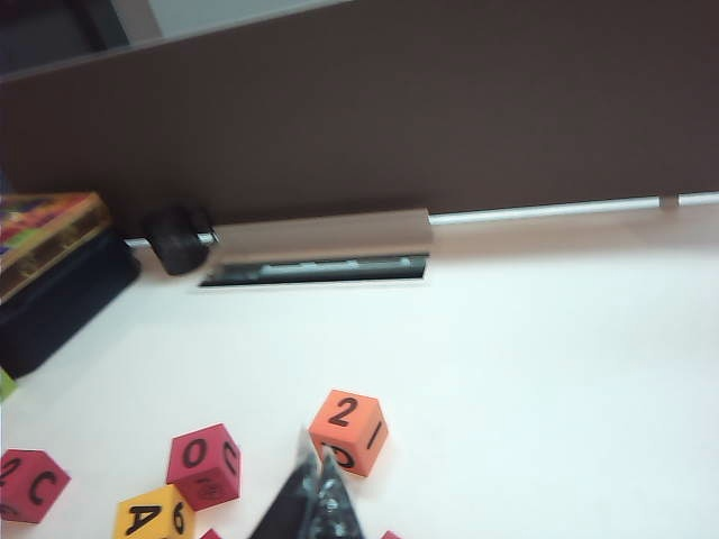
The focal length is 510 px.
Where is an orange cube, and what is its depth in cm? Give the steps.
Location: (349, 430)
Edge pixels: (317, 413), (384, 445)
Span in the image = √((384 − 317)² + (445 − 413)²) = 74 px
Actual span ≈ 7.2 cm
Distance = focal length × actual span / span in the image = 510 × 7.2 / 74 = 49.6 cm
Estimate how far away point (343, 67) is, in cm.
67.4
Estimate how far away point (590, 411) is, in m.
0.471
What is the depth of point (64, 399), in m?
0.670
